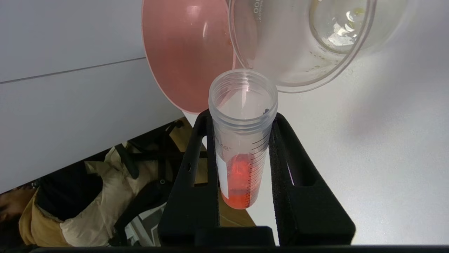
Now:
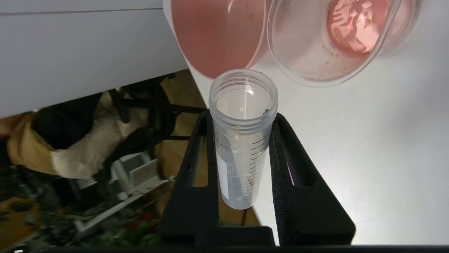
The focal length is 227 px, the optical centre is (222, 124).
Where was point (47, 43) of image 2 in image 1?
[33, 109]
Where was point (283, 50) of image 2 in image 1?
[270, 68]
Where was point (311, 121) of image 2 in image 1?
[320, 141]
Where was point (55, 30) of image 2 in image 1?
[39, 95]
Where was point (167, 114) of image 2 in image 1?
[177, 162]
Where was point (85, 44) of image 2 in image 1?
[74, 105]
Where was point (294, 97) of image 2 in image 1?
[294, 117]
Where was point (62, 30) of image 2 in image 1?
[46, 93]
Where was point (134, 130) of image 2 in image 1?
[145, 184]
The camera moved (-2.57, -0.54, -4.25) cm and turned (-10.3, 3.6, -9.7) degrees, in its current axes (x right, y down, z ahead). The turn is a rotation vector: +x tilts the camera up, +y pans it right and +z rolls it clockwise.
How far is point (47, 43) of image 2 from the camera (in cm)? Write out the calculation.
Match in image 1: (33, 109)
Lens distortion: small
Corrected for the turn = (33, 109) rotated by (10.3, -3.6, 9.7) degrees = (8, 28)
Parallax in x = 8 − 47 = -39 px
Pixels from centre = 8 − 222 = -214 px
Depth = (focal length × move right − pixels from centre × move ahead) / parallax = (227 × (-2.57) − (-214) × (-4.25)) / (-39) = (-583.39 − 909.5) / (-39) = -1492.89 / (-39) = 38.3 cm
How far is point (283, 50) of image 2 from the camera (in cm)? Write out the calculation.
Match in image 1: (270, 68)
Lens distortion: small
Corrected for the turn = (270, 68) rotated by (10.3, -3.6, 9.7) degrees = (270, 32)
Parallax in y = 32 − 50 = -18 px
Pixels from centre = 32 − 124 = -92 px
Depth = (focal length × move down − pixels from centre × move ahead) / parallax = (227 × (-0.54) − (-92) × (-4.25)) / (-18) = (-122.58 − 391) / (-18) = -513.58 / (-18) = 28.5 cm
